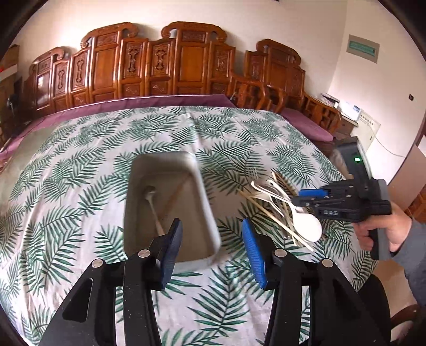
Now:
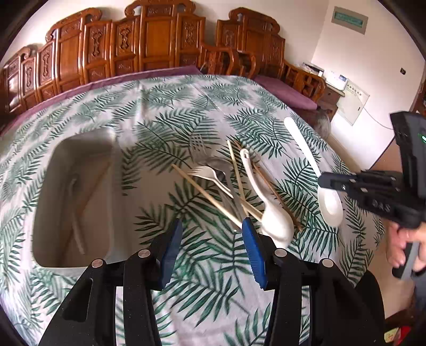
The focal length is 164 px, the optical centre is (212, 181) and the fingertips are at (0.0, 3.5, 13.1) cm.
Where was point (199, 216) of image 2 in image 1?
[260, 226]
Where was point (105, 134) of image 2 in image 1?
[184, 158]
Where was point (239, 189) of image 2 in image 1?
[284, 210]
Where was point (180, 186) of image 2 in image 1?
[245, 205]
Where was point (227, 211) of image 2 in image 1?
[283, 224]
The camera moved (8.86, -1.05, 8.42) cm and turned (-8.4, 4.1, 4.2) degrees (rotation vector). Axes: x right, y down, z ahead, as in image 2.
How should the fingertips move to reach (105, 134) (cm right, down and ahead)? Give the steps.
Same point in image 1: (184, 158)
Lens distortion: too large to triangulate
Estimated depth ≈ 21.6 cm
Right of the camera ≈ -17.3 cm
Down from the camera ≈ -7.5 cm
From the fingertips = (right, down, depth) − fingertips = (-17.3, -7.5, 21.6) − (0.0, 3.5, 13.1) = (-17.3, -11.0, 8.5) cm
Between the fingers? no
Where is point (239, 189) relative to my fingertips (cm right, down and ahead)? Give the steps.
Same point in image 1: (284, 210)
Lens distortion: too large to triangulate
Estimated depth ≈ 24.4 cm
Right of the camera = (x − centre x) × depth / focal length = (239 − 212) × 24.4 / 164 = 4.0 cm
Down from the camera = (y − centre y) × depth / focal length = (189 − 181) × 24.4 / 164 = 1.2 cm
From the fingertips = (right, down, depth) − fingertips = (4.0, 1.2, 24.4) − (0.0, 3.5, 13.1) = (4.0, -2.3, 11.3) cm
Between the fingers? no
